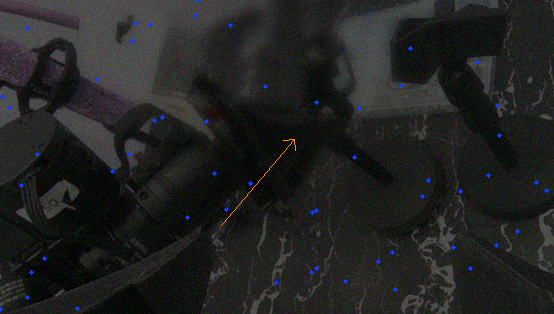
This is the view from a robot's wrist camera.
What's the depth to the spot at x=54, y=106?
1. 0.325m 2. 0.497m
2
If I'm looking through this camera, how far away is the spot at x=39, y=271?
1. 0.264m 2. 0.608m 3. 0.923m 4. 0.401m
1
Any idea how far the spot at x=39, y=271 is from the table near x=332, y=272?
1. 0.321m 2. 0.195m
1
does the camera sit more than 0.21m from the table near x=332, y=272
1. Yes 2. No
1
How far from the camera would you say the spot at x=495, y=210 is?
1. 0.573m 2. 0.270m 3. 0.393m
3
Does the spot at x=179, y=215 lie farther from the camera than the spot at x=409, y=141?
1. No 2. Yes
1
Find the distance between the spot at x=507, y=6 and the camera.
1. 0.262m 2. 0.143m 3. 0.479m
3
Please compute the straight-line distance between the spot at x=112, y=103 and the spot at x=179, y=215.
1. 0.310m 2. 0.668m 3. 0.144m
1
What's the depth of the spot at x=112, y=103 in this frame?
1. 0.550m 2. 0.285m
1
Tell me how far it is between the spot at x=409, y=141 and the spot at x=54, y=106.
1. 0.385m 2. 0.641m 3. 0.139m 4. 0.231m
1
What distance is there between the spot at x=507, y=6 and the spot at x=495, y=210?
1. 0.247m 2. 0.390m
1
